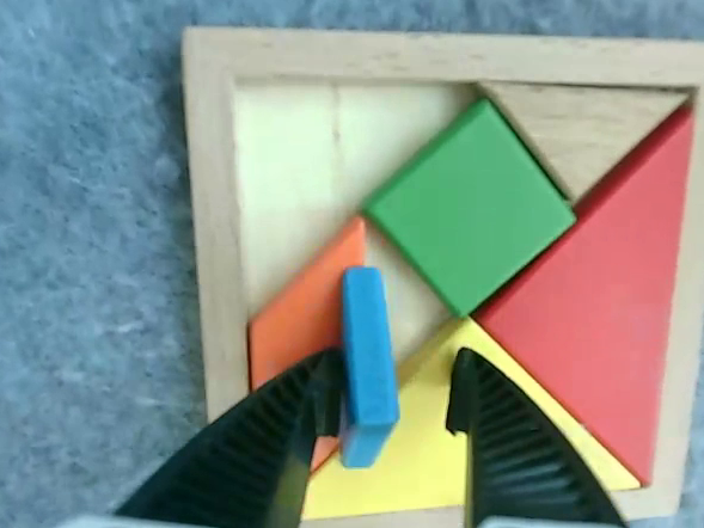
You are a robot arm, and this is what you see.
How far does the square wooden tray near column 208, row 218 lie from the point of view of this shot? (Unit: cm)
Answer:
approx. 11.4 cm
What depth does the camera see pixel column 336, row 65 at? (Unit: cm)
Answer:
approx. 10.9 cm
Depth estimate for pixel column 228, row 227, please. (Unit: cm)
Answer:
approx. 11.5 cm
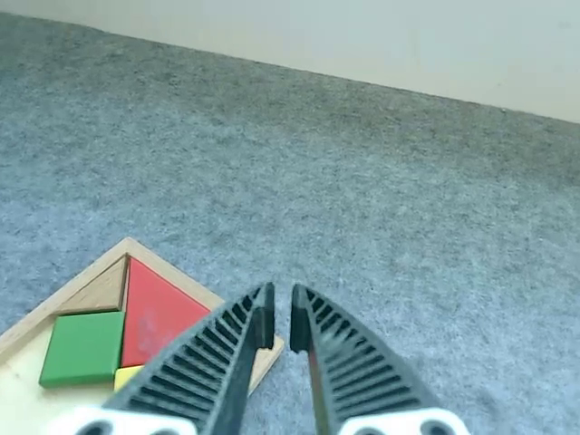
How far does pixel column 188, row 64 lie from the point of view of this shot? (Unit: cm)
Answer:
approx. 41.1 cm
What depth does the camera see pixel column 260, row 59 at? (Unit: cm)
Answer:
approx. 42.6 cm
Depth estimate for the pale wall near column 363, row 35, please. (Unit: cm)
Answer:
approx. 38.7 cm
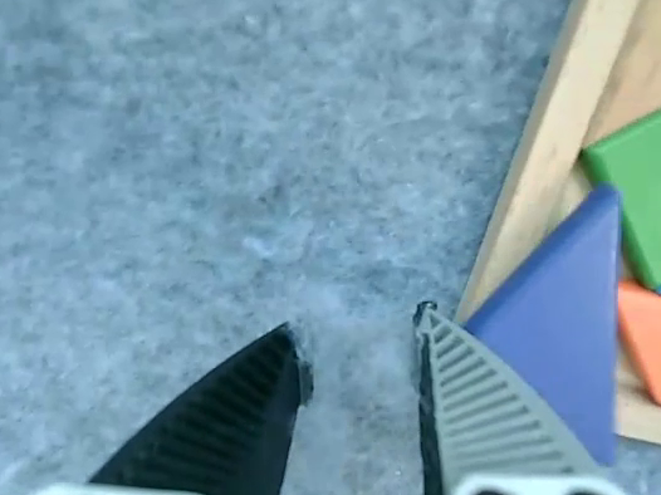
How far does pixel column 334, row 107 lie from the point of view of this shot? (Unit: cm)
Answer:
approx. 11.6 cm
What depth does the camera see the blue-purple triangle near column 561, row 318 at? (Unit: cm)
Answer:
approx. 11.2 cm
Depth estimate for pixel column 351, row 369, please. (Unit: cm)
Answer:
approx. 13.9 cm
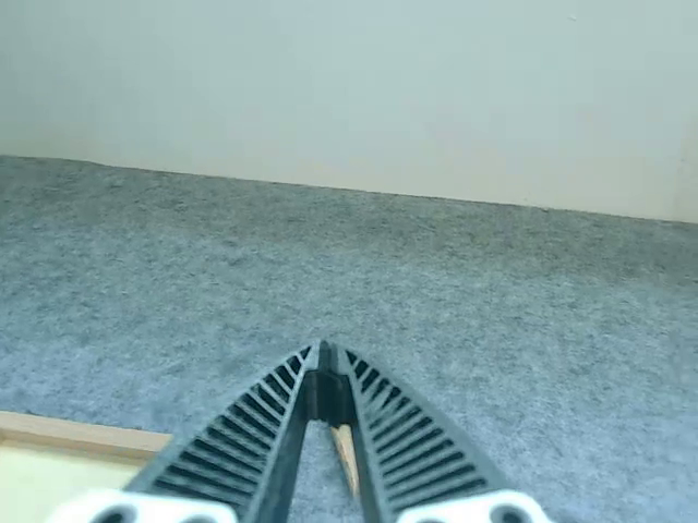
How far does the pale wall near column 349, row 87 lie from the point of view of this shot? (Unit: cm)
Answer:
approx. 41.4 cm
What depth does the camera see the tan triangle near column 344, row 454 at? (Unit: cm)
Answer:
approx. 22.1 cm
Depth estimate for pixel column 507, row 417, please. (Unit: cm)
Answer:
approx. 25.0 cm
